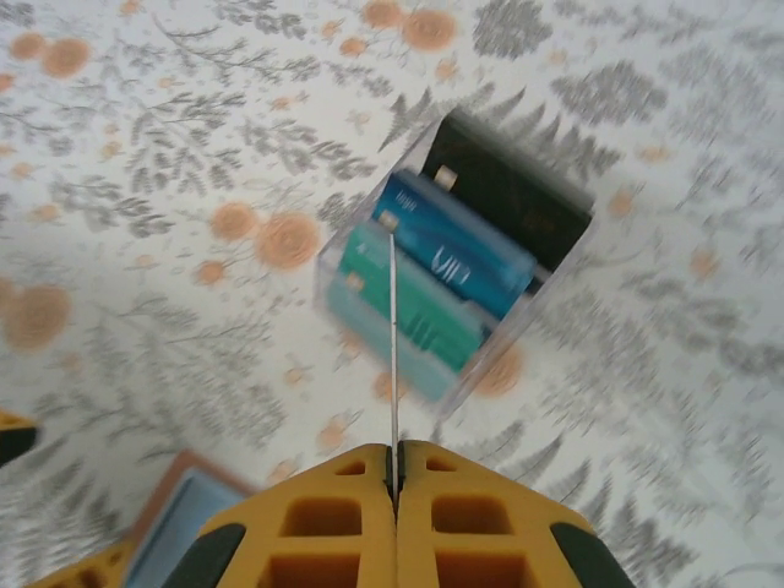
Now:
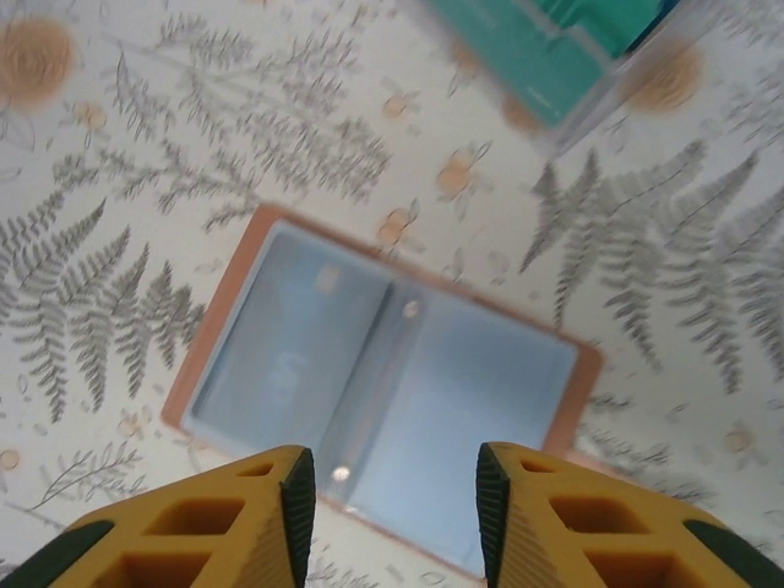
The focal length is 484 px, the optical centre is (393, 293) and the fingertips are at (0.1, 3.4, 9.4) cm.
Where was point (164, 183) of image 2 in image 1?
[115, 422]
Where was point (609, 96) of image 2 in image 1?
[465, 386]
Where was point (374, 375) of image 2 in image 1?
out of view
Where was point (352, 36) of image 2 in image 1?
[269, 319]
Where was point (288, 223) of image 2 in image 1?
[200, 469]
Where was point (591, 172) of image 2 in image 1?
[436, 440]
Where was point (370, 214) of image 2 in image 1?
[264, 463]
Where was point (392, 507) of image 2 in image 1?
out of view
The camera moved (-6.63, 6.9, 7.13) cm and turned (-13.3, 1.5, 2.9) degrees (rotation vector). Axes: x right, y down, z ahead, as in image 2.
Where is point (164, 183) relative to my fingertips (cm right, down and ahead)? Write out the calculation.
Same point in image 1: (115, 422)
Lens distortion: small
Without the rotation = (115, 422) rotated by (13.3, -1.5, -2.9) degrees = (113, 322)
Disparity in y = 322 - 183 = 139 px
Pixels from centre = 322 - 293 = 29 px
Depth = (focal length * move down - pixels from centre * move ahead) / disparity = (484 * 6.9 - 29 * 7.13) / 139 = (3339.6 - 206.77) / 139 = 3132.83 / 139 = 22.5 cm
Right of the camera = (x - centre x) * depth / focal length = (164 - 393) * 22.5 / 484 = -10.6 cm
Down from the camera = (y - centre y) * depth / focal length = (183 - 293) * 22.5 / 484 = -5.1 cm
Offset = (right, down, depth) - fingertips = (-10.6, -5.1, 22.5) - (0.1, 3.4, 9.4) = (-10.7, -8.5, 13.1) cm
Between the fingers? no
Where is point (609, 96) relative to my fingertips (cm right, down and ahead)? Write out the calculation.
Same point in image 1: (465, 386)
Lens distortion: small
Without the rotation = (465, 386) rotated by (13.3, -1.5, -2.9) degrees = (453, 269)
Disparity in y = 269 - 96 = 173 px
Pixels from centre = 269 - 293 = -24 px
Depth = (focal length * move down - pixels from centre * move ahead) / disparity = (484 * 6.9 - (-24) * 7.13) / 173 = (3339.6 - (-171.12)) / 173 = 3510.72 / 173 = 20.3 cm
Right of the camera = (x - centre x) * depth / focal length = (609 - 393) * 20.3 / 484 = 9.1 cm
Down from the camera = (y - centre y) * depth / focal length = (96 - 293) * 20.3 / 484 = -8.3 cm
Offset = (right, down, depth) - fingertips = (9.1, -8.3, 20.3) - (0.1, 3.4, 9.4) = (9.0, -11.7, 10.9) cm
Between the fingers? no
